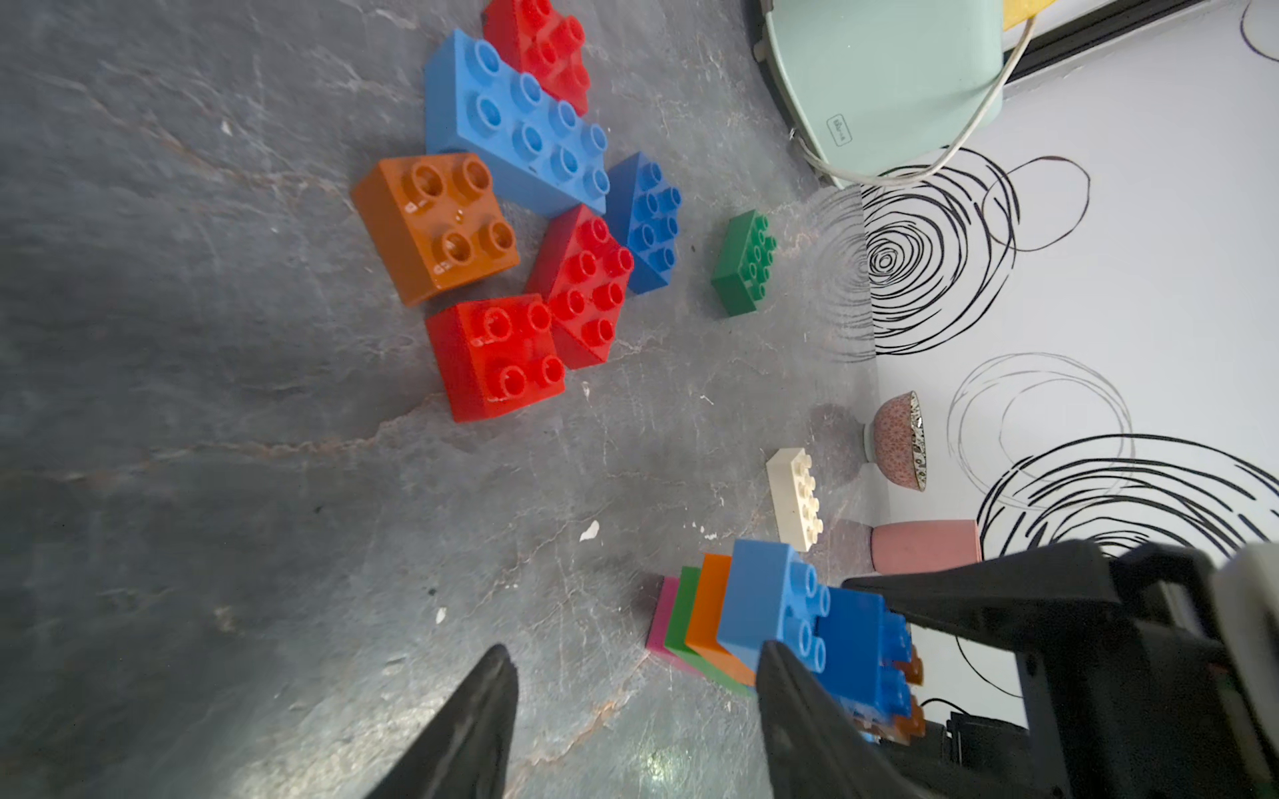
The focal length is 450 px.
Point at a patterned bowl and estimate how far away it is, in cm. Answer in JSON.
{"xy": [894, 434], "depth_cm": 53.0}
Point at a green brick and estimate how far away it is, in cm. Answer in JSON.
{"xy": [739, 278], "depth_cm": 27.7}
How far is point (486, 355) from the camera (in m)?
0.129
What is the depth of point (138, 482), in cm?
8.6
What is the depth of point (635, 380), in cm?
21.3
